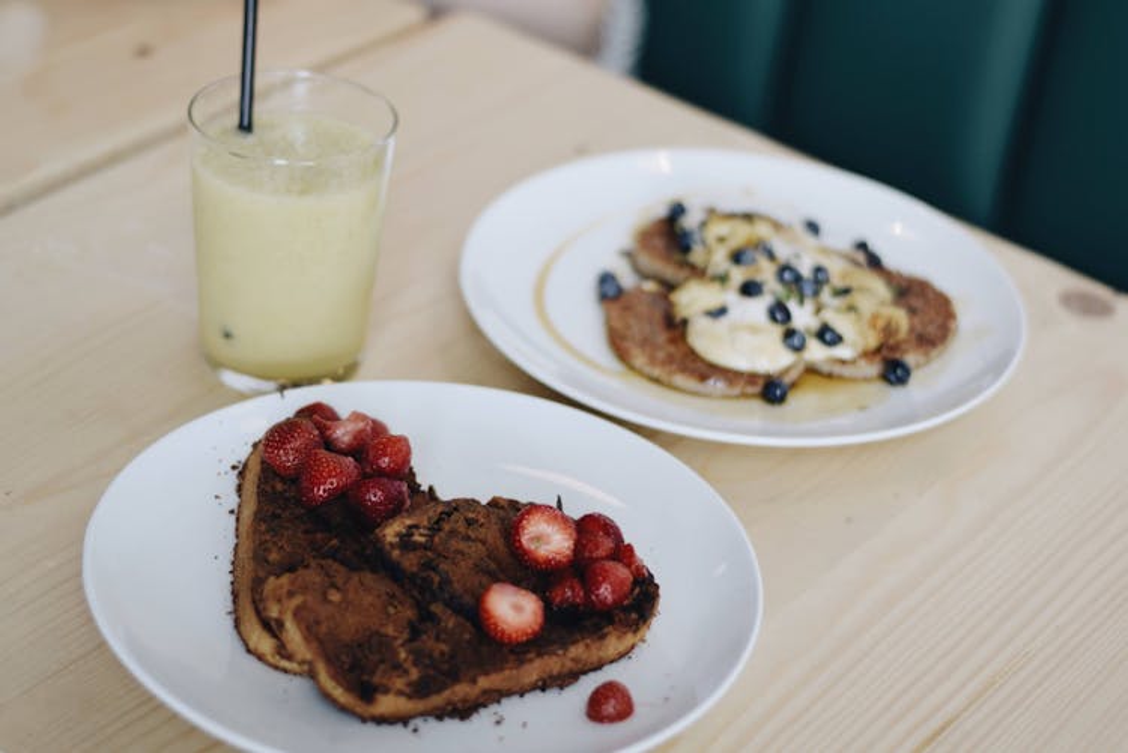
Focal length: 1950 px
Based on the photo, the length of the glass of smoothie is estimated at 12.9 cm.
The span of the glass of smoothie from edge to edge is 7.5 cm.
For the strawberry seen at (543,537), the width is 2.5 cm.
